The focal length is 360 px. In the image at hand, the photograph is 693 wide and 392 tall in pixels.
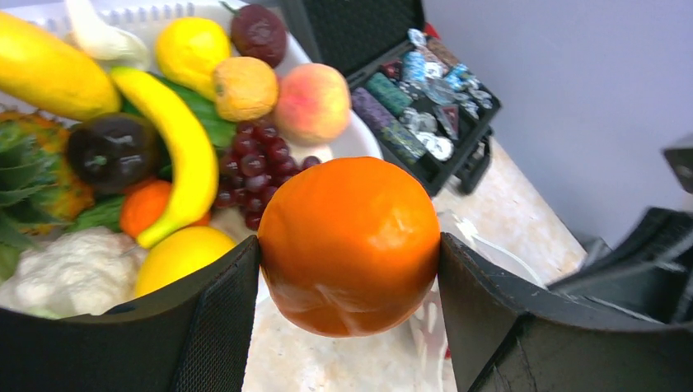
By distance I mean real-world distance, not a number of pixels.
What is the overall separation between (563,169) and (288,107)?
24.44 inches

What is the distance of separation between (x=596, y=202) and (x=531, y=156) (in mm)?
149

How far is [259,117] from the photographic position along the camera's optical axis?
33.6 cm

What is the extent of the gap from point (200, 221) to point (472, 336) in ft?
0.845

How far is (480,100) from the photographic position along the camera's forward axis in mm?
676

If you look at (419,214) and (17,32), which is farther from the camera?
(17,32)

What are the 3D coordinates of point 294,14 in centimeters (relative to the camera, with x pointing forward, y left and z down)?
(46.6, 6.8, -23.9)

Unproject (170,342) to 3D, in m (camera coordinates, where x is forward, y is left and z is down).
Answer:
(0.071, 0.035, 0.029)

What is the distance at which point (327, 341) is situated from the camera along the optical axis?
1.344 ft

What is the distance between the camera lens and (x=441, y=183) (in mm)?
529

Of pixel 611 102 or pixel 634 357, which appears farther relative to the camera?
pixel 611 102

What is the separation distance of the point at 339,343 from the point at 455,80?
49.5cm

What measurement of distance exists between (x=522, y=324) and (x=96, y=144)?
29.6 cm

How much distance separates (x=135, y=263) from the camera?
0.285 meters

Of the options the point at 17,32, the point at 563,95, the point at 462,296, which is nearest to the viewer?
the point at 462,296

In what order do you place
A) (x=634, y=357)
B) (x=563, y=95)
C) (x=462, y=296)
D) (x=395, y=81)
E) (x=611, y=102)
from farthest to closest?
1. (x=563, y=95)
2. (x=611, y=102)
3. (x=395, y=81)
4. (x=462, y=296)
5. (x=634, y=357)

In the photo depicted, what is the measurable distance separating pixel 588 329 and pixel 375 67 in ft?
1.878

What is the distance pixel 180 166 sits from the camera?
0.929 ft

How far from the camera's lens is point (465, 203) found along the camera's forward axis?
0.609m

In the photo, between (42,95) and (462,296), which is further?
(42,95)

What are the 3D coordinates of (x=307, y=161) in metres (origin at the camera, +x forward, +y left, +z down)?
(0.358, 0.039, -0.035)

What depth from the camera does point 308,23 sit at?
0.468 metres

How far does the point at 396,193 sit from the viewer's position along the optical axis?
128 mm
